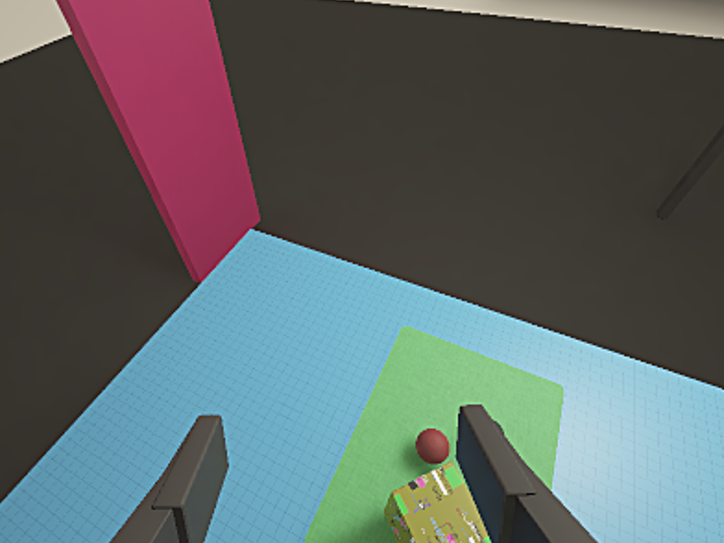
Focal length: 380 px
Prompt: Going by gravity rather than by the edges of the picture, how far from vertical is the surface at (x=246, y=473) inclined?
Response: 90°

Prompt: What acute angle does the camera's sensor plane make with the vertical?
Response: 49°

